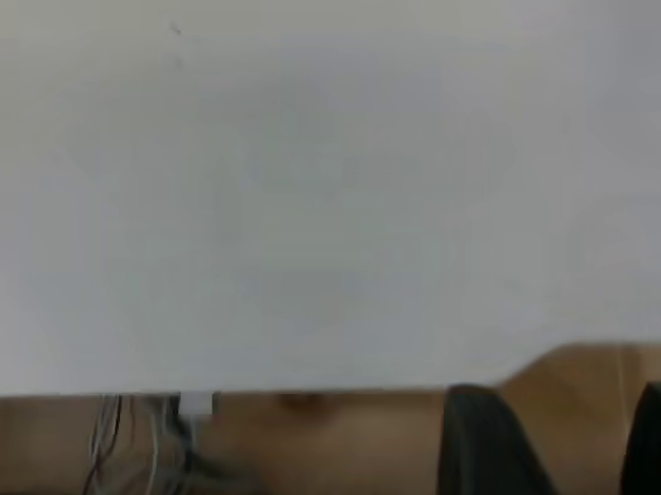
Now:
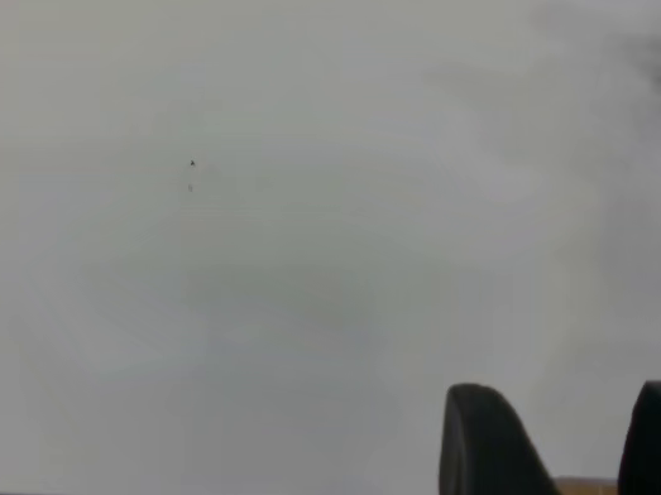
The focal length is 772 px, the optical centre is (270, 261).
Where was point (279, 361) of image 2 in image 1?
[285, 244]
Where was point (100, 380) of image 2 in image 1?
[108, 277]
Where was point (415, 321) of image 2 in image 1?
[422, 190]
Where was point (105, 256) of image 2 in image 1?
[95, 146]
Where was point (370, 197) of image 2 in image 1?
[370, 54]
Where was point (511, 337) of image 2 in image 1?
[522, 199]
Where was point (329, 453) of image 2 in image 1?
[340, 332]
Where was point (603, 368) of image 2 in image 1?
[617, 223]
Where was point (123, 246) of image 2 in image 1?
[112, 133]
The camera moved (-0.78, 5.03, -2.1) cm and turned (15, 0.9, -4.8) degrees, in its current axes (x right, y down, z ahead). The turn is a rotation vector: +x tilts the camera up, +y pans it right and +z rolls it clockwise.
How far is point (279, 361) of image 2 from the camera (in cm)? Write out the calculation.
In image 1: (285, 244)
Lens distortion: small
Without the rotation = (285, 244) rotated by (-15, -0.9, 4.8) degrees = (266, 450)
Disparity in y = 450 - 361 = 89 px
Pixels from centre = 450 - 261 = 189 px
Depth = (focal length × move down - pixels from centre × move ahead) / disparity = (772 × 5.03 - 189 × (-2.1)) / 89 = (3883.16 - (-396.9)) / 89 = 4280.06 / 89 = 48.1 cm
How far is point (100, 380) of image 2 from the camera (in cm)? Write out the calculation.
In image 1: (108, 277)
Lens distortion: small
Without the rotation = (108, 277) rotated by (-15, -0.9, 4.8) degrees = (79, 470)
Disparity in y = 470 - 380 = 90 px
Pixels from centre = 470 - 261 = 209 px
Depth = (focal length × move down - pixels from centre × move ahead) / disparity = (772 × 5.03 - 209 × (-2.1)) / 90 = (3883.16 - (-438.9)) / 90 = 4322.06 / 90 = 48.0 cm
